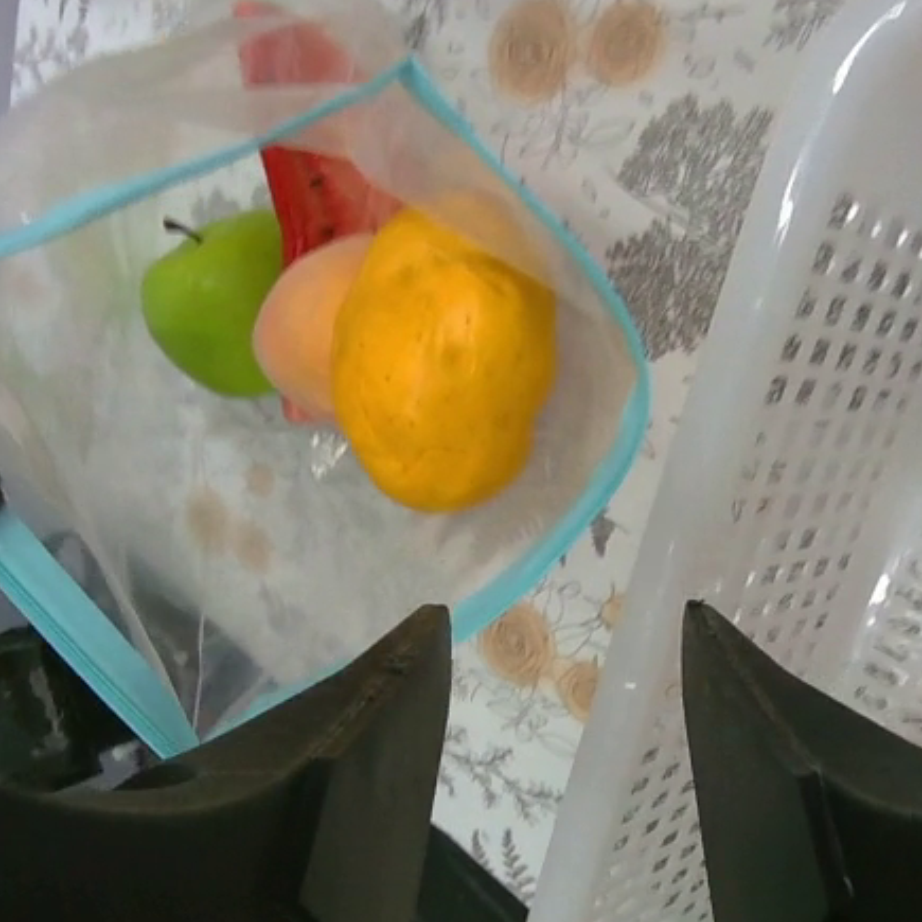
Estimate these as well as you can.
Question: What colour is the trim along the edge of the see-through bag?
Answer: Light blue, or turquoise.

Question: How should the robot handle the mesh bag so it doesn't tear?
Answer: Grip it gently and avoid pulling hard.

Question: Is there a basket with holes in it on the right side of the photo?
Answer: Yes, there is.

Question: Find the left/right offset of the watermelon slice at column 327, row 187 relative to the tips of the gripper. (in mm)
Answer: My estimate is 93 mm left.

